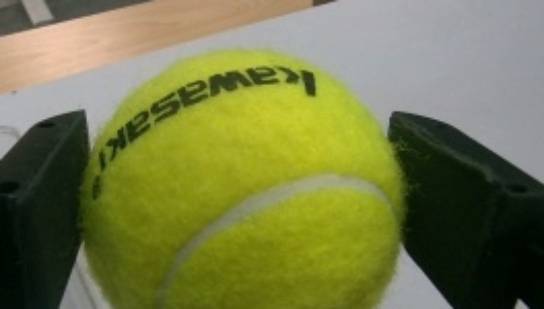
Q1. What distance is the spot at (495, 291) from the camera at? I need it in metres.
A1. 0.088 metres

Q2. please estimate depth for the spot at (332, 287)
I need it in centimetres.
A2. 8.3 centimetres

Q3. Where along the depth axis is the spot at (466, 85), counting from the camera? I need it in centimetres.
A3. 42.5 centimetres

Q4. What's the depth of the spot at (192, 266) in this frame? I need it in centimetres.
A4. 7.8 centimetres

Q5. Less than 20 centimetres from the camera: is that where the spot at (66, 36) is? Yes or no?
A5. no

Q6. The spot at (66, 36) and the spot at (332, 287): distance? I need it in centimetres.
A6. 40.2 centimetres

